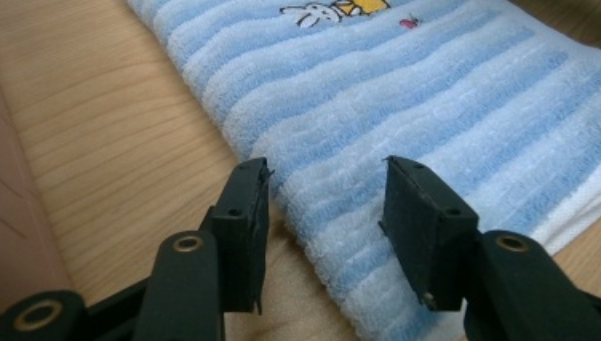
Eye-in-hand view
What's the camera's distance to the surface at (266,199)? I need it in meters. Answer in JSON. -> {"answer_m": 0.092}
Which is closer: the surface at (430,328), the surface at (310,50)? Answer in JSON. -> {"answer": "surface at (430,328)"}
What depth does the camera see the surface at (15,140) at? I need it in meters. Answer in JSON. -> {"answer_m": 0.128}
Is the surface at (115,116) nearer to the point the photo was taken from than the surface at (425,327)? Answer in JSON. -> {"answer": false}
